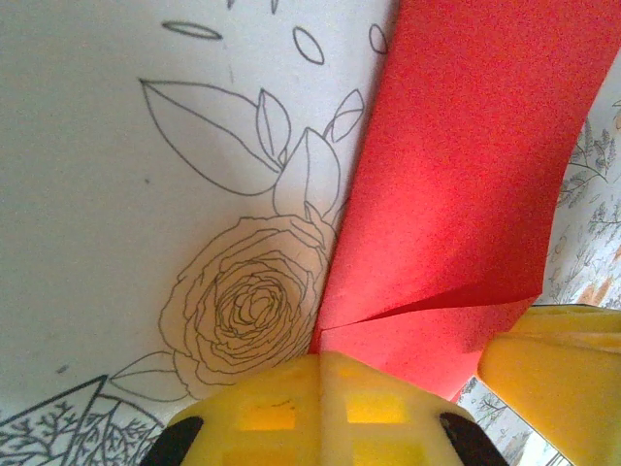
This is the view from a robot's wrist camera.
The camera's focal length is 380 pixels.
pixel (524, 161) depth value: 4.5in
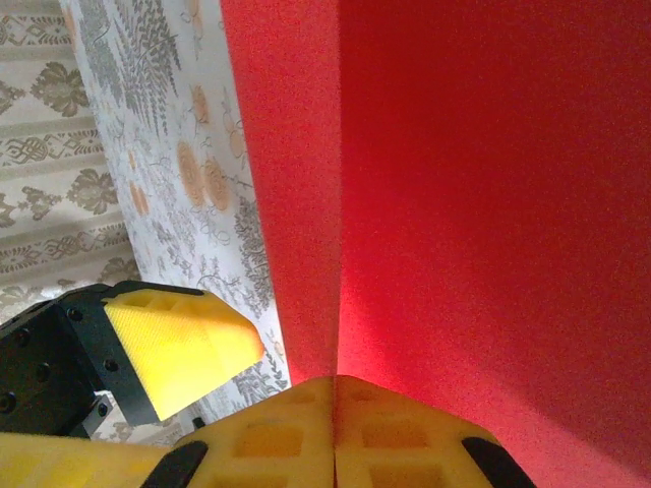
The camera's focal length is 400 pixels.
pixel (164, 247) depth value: 14.5in
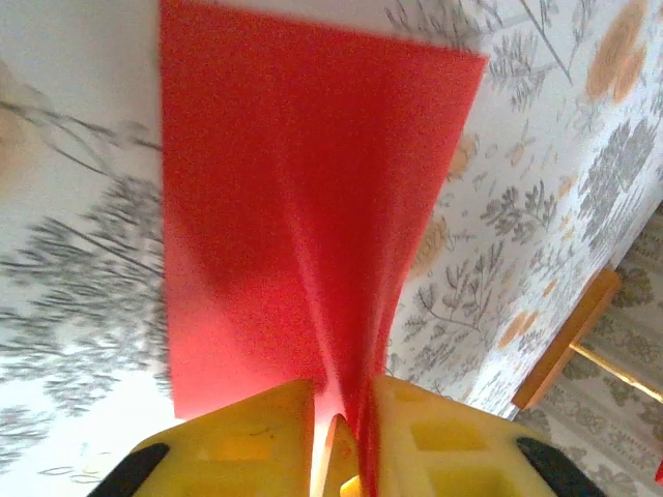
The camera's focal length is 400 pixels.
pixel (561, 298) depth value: 16.6in
